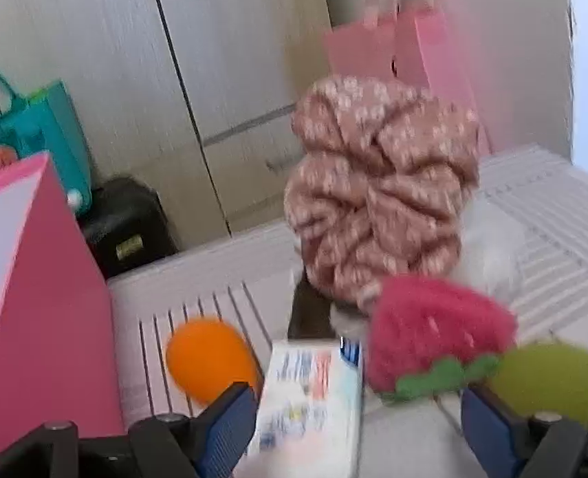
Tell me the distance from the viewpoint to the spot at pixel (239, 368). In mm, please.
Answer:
226 millimeters
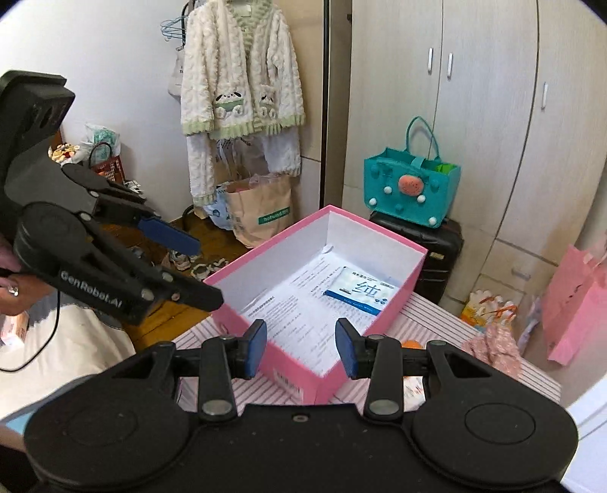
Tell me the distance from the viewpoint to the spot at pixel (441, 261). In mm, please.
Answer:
905 millimeters
